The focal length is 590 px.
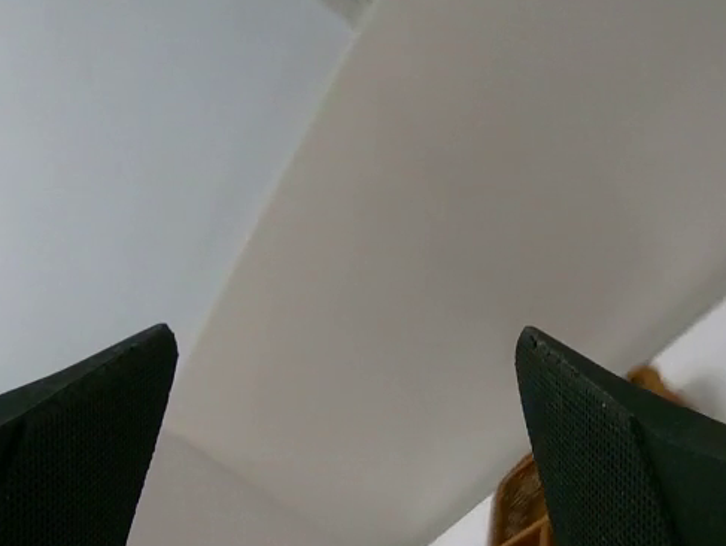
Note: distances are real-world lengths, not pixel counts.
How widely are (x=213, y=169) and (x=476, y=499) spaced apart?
696 millimetres

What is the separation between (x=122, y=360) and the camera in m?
0.120

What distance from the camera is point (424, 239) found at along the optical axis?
31.43 inches

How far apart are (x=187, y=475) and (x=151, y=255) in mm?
417

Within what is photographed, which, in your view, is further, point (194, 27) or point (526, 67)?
point (194, 27)

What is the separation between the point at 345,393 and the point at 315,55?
519 mm

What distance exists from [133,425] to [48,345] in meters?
1.170

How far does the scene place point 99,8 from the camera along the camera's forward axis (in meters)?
0.825

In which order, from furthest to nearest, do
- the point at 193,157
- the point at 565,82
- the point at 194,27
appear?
the point at 193,157, the point at 194,27, the point at 565,82

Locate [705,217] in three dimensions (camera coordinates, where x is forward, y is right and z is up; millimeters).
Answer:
(699, 415, 68)

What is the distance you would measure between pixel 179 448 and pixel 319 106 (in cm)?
72.3

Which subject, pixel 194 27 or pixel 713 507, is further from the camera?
pixel 194 27

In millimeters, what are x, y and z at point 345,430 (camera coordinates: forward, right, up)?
(997, -30, -267)

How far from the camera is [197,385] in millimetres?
1026

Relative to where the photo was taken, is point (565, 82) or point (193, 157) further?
point (193, 157)

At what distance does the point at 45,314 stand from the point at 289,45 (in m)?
0.710

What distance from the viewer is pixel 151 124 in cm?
88.3

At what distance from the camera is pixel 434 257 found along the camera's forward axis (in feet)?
2.647

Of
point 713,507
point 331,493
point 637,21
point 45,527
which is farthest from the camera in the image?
point 331,493

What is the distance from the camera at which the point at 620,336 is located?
2.616 ft

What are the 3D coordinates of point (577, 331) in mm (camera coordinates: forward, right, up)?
(810, 298, -82)

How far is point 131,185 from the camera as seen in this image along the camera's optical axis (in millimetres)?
936

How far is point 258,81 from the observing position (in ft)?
2.672
